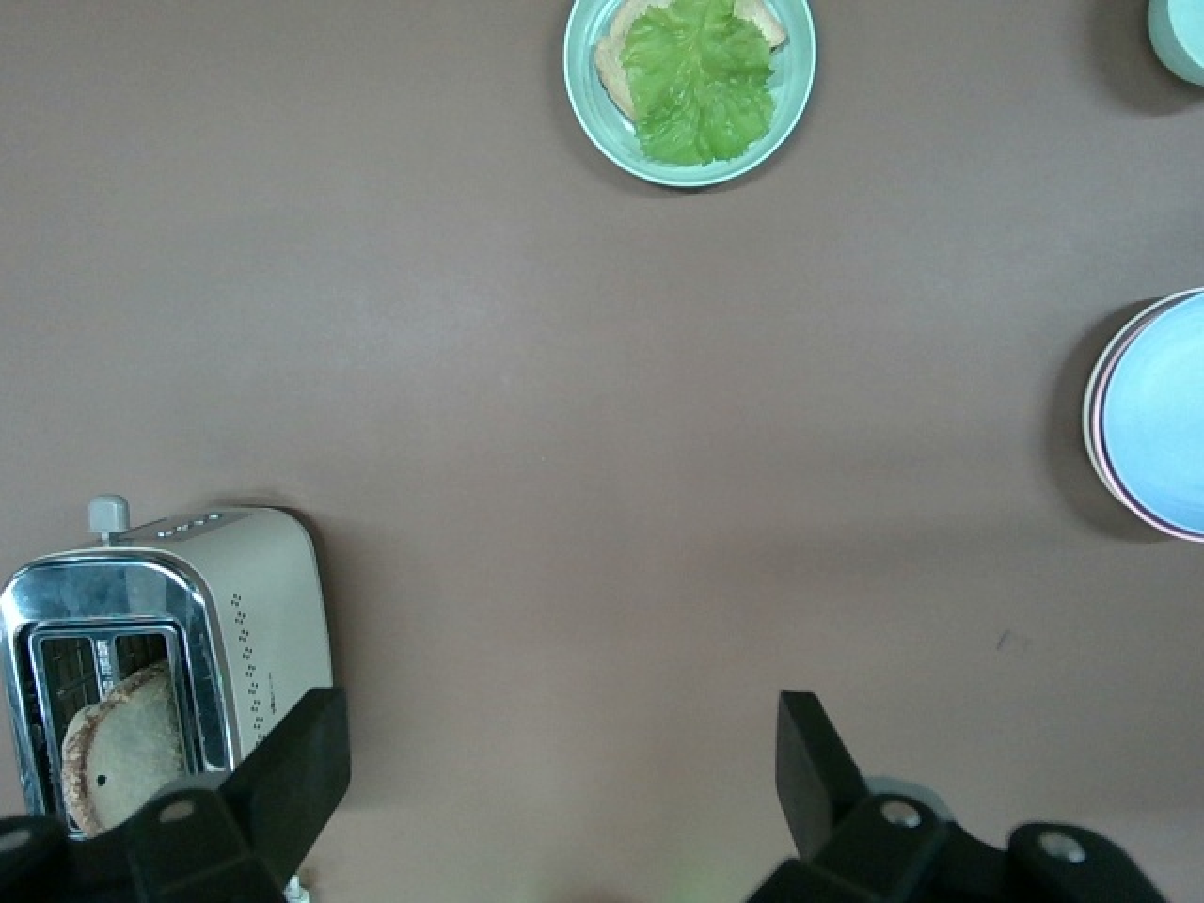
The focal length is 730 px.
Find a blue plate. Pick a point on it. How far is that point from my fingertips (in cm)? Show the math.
Where the fingertips would meet: at (562, 735), depth ≈ 16.4 cm
Blue plate: at (1152, 396), depth ≈ 59.8 cm
Ahead = object depth − fingertip depth = 59.8 − 16.4 = 43.4 cm
Right of the fingertips ≈ 46.1 cm
Down from the fingertips ≈ -11.5 cm
Straight-line distance = √(ahead² + right² + down²) = √(43.4² + 46.1² + (-11.5)²) = 64.4 cm
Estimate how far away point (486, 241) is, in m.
0.621
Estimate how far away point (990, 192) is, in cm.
60.3
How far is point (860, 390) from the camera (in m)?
0.626
